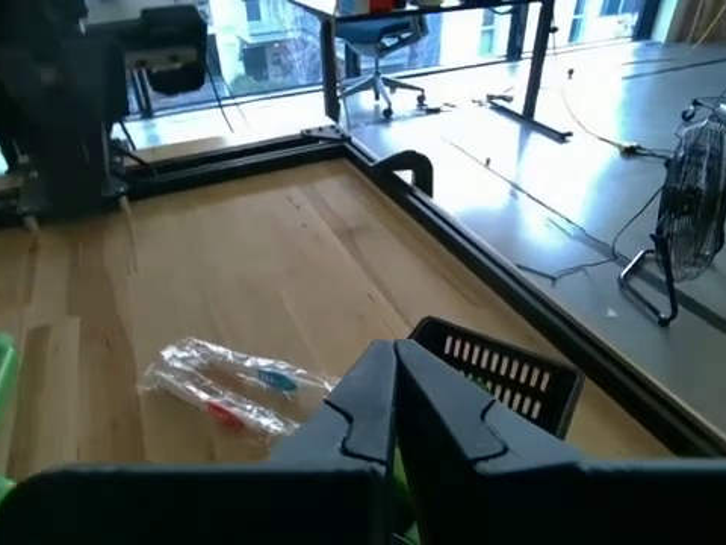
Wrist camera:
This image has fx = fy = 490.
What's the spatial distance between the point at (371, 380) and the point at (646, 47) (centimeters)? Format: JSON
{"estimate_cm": 571}
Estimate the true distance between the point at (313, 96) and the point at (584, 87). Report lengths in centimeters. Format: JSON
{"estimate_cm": 205}
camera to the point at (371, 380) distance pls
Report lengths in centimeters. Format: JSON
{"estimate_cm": 8}
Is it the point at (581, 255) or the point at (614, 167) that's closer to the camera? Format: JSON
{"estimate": "point at (581, 255)"}
